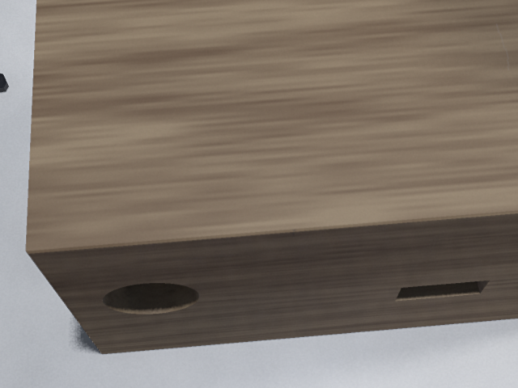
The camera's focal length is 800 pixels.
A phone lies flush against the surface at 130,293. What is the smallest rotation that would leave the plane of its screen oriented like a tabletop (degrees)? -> 34
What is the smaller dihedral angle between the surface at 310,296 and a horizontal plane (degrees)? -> 90
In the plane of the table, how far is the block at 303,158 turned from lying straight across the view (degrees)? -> 5
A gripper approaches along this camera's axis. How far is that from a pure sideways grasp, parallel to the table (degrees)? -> 64
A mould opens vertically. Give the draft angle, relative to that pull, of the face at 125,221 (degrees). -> 90
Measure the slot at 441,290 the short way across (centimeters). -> 1.2
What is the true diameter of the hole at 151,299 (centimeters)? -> 2.6
